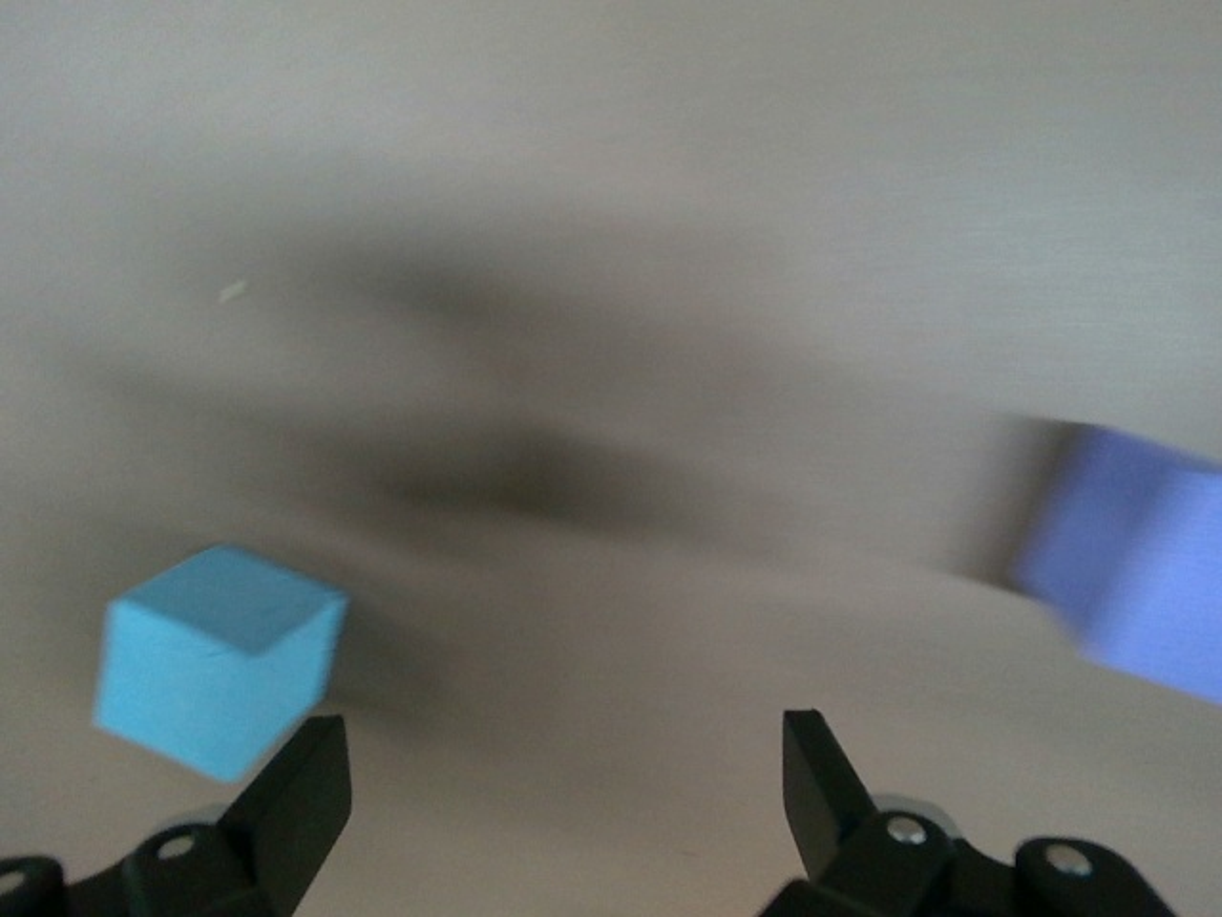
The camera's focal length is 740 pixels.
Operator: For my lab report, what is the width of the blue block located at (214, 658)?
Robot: I'd estimate 9.4cm.
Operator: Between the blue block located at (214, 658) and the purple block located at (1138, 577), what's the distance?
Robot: Looks like 30.0cm.
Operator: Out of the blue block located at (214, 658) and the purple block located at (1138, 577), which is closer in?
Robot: The purple block is closer to the camera.
